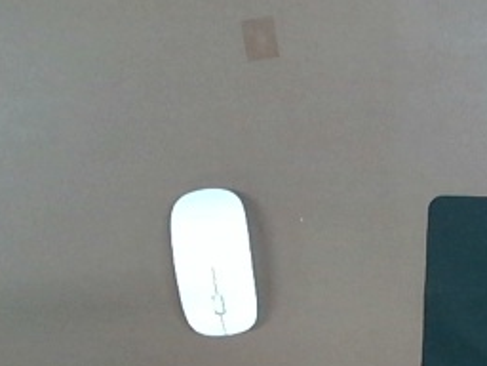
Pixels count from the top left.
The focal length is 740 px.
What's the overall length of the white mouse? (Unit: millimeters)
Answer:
112mm.
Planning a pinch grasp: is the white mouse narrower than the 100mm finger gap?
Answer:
Yep.
